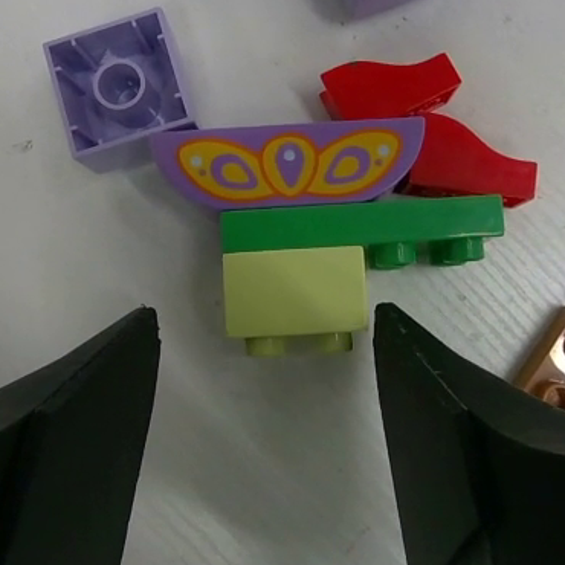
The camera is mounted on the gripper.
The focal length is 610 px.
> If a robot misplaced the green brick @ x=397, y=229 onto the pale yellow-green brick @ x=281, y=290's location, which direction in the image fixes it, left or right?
right
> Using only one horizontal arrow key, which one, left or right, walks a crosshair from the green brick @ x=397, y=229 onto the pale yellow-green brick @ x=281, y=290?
left
